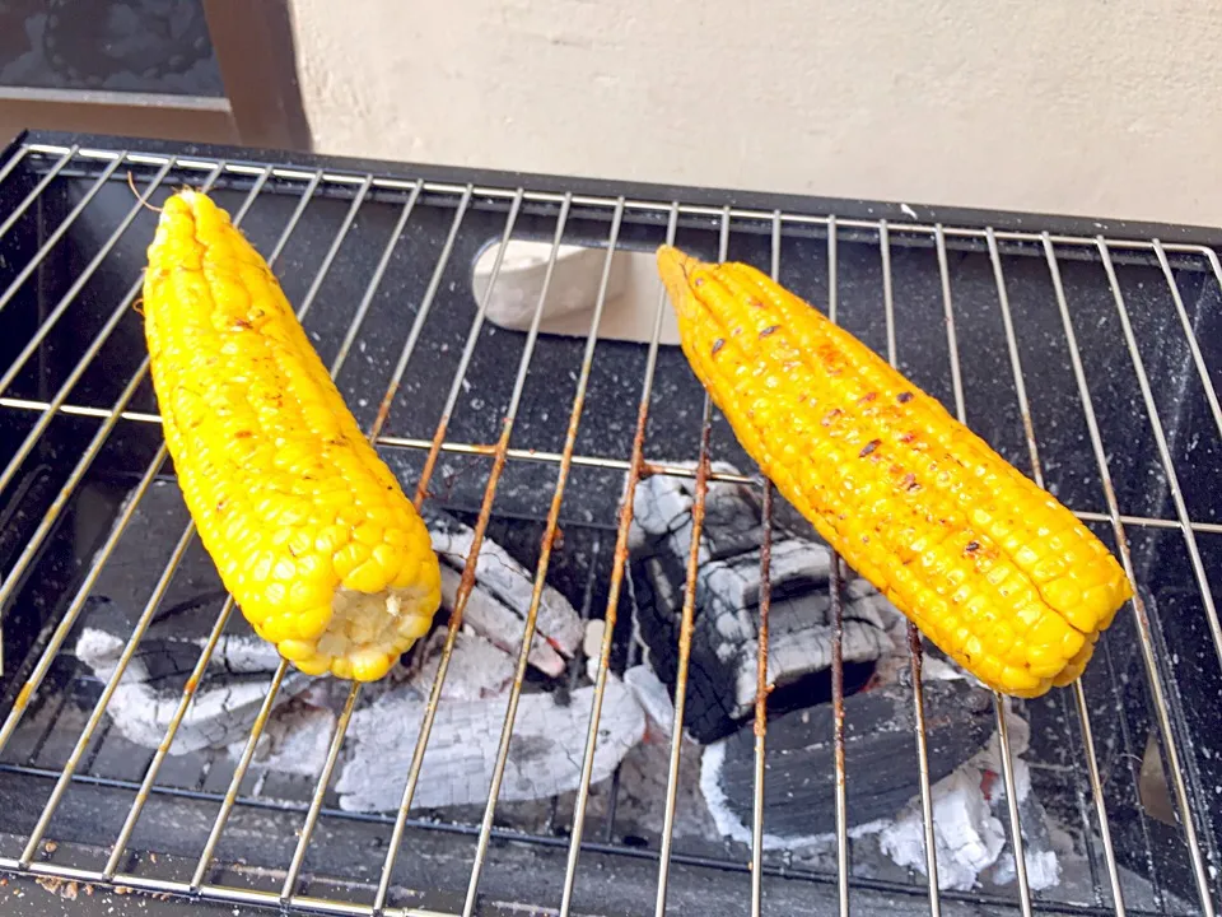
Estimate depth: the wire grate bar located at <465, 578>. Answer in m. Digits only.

0.428

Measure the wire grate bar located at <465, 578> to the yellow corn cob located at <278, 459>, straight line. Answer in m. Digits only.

0.073

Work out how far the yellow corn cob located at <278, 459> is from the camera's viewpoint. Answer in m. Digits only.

0.393

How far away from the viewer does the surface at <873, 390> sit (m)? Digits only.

0.426

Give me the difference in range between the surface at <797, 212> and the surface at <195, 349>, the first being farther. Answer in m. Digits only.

0.114

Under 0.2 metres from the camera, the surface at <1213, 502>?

No

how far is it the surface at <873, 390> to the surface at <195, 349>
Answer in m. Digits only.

0.221

